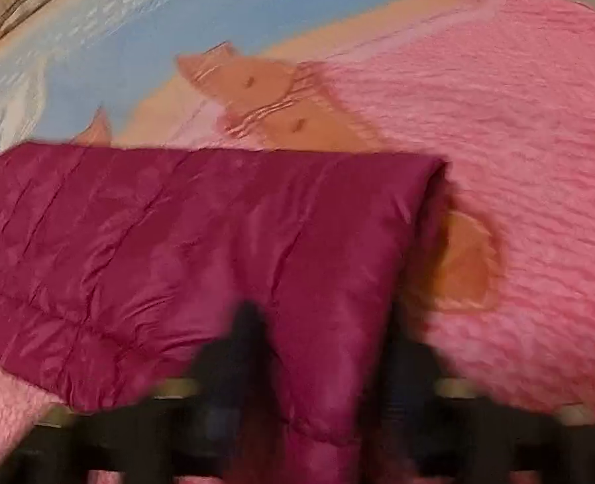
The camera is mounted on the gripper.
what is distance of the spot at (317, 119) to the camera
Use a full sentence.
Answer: In camera coordinates, the spot at (317, 119) has a depth of 183 mm.
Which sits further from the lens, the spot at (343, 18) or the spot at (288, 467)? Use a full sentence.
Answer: Measured from the camera, the farther of the spot at (288, 467) and the spot at (343, 18) is the spot at (343, 18).
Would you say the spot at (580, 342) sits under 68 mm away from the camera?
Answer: Nope
